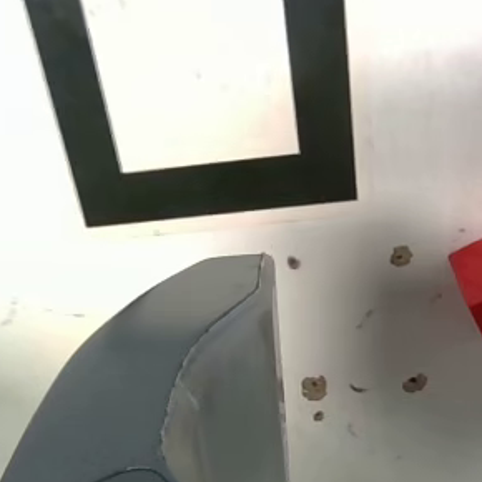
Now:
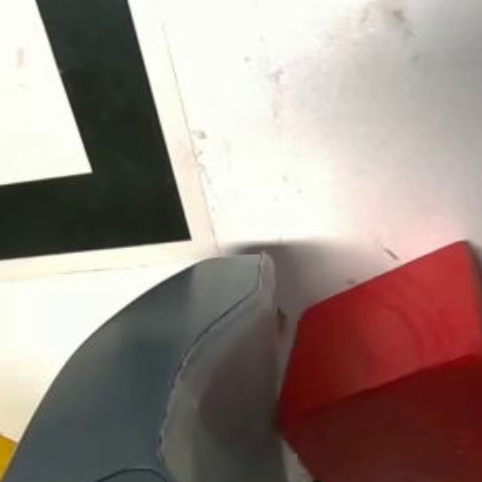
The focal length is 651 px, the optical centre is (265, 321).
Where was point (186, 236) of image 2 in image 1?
[354, 198]
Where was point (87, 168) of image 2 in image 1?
[296, 151]
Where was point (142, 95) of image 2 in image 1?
[344, 105]
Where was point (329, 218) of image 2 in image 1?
[451, 187]
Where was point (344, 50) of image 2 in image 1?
[475, 83]
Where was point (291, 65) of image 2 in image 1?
[442, 90]
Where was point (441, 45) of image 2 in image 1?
out of view
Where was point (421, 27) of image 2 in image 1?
out of view
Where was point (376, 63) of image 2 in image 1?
out of view
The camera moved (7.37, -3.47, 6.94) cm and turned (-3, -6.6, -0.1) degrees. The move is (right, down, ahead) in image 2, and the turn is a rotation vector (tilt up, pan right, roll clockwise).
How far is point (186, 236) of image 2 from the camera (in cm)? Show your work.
In image 1: (354, 198)
Lens distortion: small
With the camera's turn undone = (354, 198) rotated by (3, 6.6, 0.1) degrees = (434, 159)
Shift in x = 434 - 186 = 248 px
Pixels from centre = 434 - 265 = 169 px
Depth = (focal length · move right - pixels from centre · move ahead) / shift = (651 · 7.37 - 169 · 6.94) / 248 = (4797.87 - 1172.86) / 248 = 3625.01 / 248 = 14.6 cm
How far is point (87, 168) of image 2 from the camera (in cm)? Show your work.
In image 1: (296, 151)
Lens distortion: small
With the camera's turn undone = (296, 151) rotated by (3, 6.6, 0.1) degrees = (373, 112)
Shift in x = 373 - 87 = 286 px
Pixels from centre = 373 - 265 = 108 px
Depth = (focal length · move right - pixels from centre · move ahead) / shift = (651 · 7.37 - 108 · 6.94) / 286 = (4797.87 - 749.52) / 286 = 4048.35 / 286 = 14.2 cm
